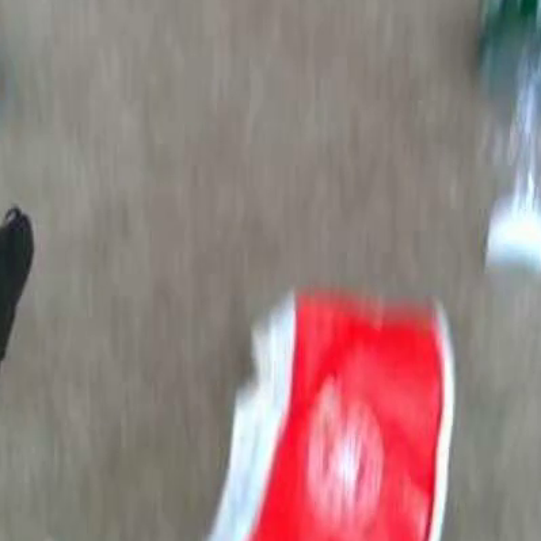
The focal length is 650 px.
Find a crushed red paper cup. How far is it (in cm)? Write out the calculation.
Pixel: (324, 537)
Opposite edges: (228, 470), (443, 499)
Apparent size = √((443 − 228)² + (499 − 470)²) = 217 px
Actual size ≈ 9.5 cm
Distance from the camera = focal length × actual size ÷ apparent size = 650 × 9.5 ÷ 217 = 28.5 cm
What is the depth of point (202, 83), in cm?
39.7
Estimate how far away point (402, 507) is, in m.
0.281
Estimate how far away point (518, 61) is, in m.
0.359
